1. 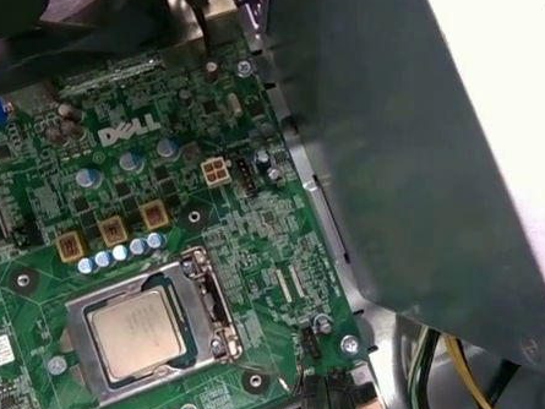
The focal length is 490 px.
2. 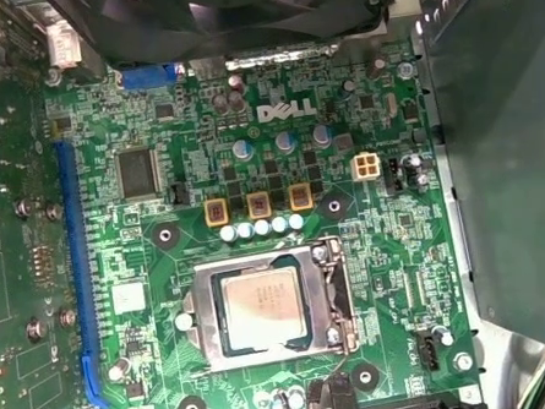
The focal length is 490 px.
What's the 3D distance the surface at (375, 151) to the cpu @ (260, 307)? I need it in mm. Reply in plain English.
Around 86 mm, point to point.

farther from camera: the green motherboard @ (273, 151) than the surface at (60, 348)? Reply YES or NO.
YES

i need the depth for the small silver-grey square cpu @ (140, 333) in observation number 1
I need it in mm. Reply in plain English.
Somewhere near 203 mm.

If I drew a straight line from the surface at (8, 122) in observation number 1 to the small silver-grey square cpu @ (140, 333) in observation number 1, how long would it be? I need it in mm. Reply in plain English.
Roughly 107 mm in a straight line.

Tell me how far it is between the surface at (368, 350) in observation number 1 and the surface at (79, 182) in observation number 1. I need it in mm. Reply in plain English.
Roughly 148 mm in a straight line.

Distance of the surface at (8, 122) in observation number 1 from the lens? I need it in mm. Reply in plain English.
I'd estimate 213 mm.

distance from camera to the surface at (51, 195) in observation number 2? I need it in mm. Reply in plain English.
It's about 195 mm away.

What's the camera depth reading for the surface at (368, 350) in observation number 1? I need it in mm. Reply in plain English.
Roughly 223 mm from the viewpoint.

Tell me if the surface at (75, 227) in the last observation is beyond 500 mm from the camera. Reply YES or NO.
NO

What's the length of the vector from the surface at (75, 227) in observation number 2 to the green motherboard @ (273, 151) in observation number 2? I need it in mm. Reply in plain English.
Roughly 90 mm in a straight line.

